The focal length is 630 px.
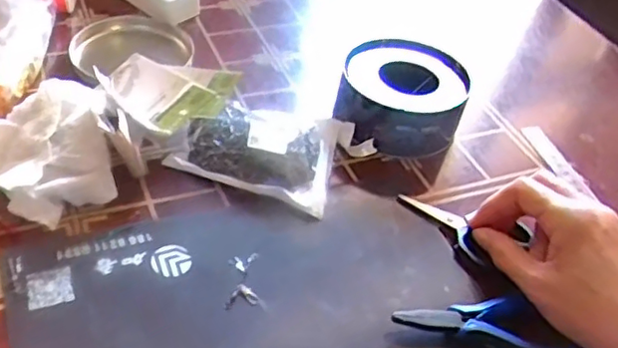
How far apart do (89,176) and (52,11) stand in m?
0.251

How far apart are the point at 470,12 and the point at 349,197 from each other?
614 millimetres

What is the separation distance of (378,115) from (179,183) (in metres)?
0.174

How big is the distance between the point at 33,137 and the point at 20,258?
3.86 inches

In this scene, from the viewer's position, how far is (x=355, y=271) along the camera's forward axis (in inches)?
17.95

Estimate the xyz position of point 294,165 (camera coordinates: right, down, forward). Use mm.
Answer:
(-12, -7, 500)

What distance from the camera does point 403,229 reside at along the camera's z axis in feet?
1.608

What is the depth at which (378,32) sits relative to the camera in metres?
1.225

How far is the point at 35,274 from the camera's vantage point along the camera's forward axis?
16.17 inches

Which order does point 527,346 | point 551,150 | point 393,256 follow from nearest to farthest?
1. point 527,346
2. point 393,256
3. point 551,150

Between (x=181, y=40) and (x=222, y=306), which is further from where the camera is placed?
(x=181, y=40)

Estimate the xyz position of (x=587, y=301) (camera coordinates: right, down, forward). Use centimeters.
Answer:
(16.8, 7.7, 39.9)

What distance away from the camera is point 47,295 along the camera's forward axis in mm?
401

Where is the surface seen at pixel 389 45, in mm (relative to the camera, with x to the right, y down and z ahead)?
(72, -117, 576)

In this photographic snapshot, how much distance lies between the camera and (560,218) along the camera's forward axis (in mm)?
427

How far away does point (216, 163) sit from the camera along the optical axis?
19.59 inches

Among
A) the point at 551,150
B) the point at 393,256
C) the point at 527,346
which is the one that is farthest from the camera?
the point at 551,150

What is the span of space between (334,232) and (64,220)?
0.650 ft

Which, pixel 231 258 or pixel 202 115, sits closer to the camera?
pixel 231 258

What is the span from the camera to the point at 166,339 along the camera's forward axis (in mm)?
391

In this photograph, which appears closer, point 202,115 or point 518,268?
point 518,268

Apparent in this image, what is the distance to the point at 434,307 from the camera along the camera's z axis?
440 millimetres

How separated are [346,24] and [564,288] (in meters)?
0.967
